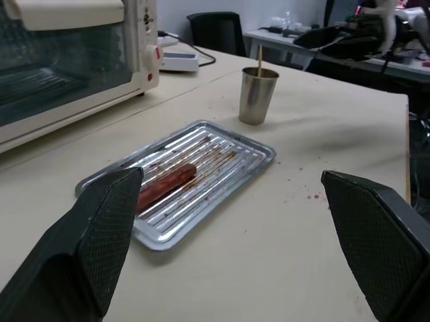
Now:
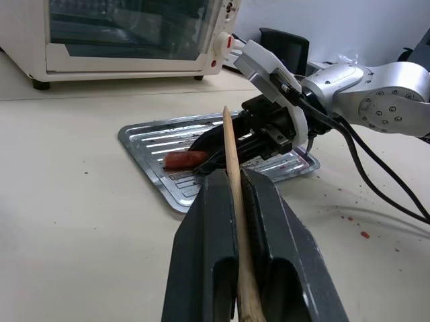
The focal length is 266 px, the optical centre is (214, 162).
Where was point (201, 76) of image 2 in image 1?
[142, 93]
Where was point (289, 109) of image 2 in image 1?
moved
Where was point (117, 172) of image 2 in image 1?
hidden
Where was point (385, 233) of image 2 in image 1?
hidden
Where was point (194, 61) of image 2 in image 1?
[130, 82]
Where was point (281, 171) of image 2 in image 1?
[243, 171]
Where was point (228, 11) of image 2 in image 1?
[146, 23]
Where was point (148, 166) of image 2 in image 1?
hidden
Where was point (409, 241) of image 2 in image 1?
hidden
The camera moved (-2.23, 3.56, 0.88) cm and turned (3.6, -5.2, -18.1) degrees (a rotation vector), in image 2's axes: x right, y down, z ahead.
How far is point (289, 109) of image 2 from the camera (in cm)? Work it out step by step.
In image 1: it moved, so can't triangulate
Depth by eye ≈ 25.4 cm
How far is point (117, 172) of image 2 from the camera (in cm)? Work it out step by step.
In image 1: hidden, so can't triangulate
Depth by eye ≈ 23.6 cm
